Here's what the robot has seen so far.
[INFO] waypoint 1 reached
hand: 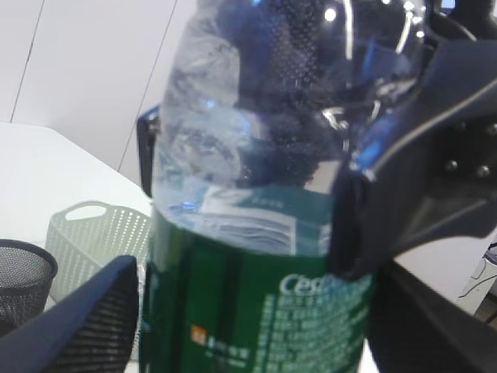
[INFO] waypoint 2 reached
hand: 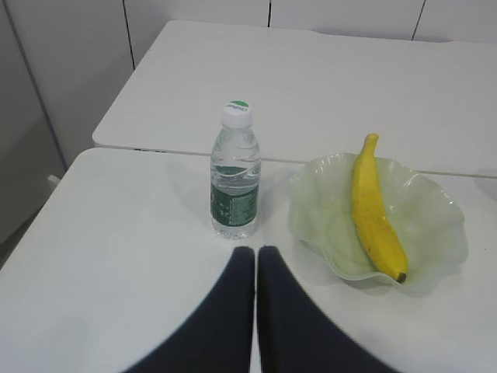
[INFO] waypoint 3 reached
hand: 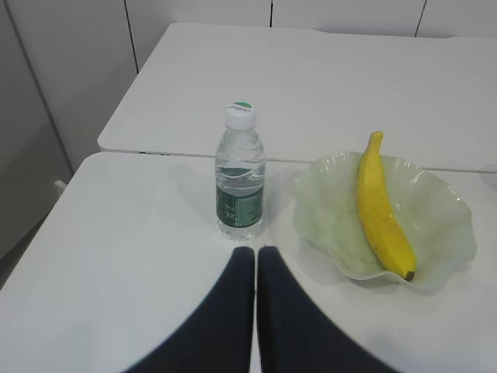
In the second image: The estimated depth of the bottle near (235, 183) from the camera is 417 mm.
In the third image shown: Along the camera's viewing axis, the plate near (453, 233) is 443 mm out.
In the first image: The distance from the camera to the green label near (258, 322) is 85 mm.
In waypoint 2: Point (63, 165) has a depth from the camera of 1455 mm.
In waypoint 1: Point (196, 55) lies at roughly 88 mm from the camera.
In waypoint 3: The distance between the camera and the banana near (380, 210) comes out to 477 mm.
